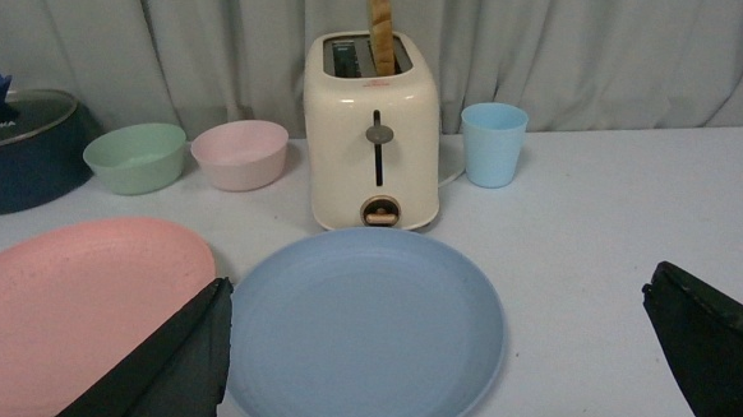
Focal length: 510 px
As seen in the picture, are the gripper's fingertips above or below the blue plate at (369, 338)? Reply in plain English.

In the picture, the gripper's fingertips are above the blue plate at (369, 338).

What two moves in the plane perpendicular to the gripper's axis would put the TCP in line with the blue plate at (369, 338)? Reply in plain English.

To line the gripper up with the blue plate at (369, 338) in its own frame, it should move 0.015 m left and 0.257 m down.

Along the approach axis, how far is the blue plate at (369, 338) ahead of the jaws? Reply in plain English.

Ignoring sideways offset, the blue plate at (369, 338) is ahead of the fingertips along the approach axis by 0.211 m.

